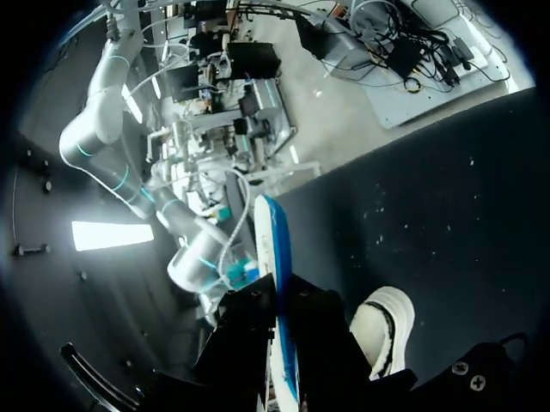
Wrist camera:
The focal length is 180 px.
(1) For this image, determine the depth of the surface at (220, 224). Report lengths in m.
Solution: 2.28
(2) Not the pixel distance, the real one: how far is the surface at (343, 95) from the surface at (338, 98)? Report lengths in m.
Solution: 0.06
(3) Can you tell me which is farther away, the surface at (338, 98) or the surface at (264, 150)?
Solution: surface at (264, 150)
(4) The surface at (343, 95) — depth? Report lengths in m.
Solution: 0.97
(5) Who's closer to the camera, the surface at (273, 135) or the surface at (198, 220)?
Solution: surface at (198, 220)
(6) Checking: how far is the surface at (269, 114) from my camera right now? Report lengths in m.
Solution: 1.74
